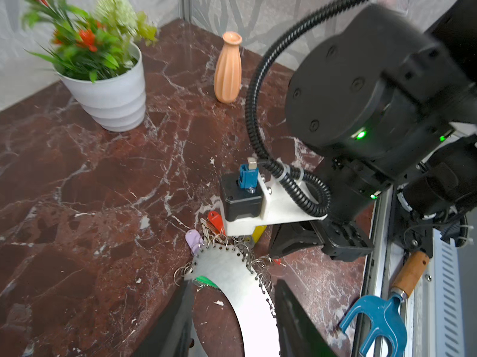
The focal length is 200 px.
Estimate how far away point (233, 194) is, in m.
0.15
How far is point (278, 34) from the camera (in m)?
0.61
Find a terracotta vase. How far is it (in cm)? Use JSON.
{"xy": [229, 67], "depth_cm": 41.3}
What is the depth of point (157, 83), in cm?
48.9
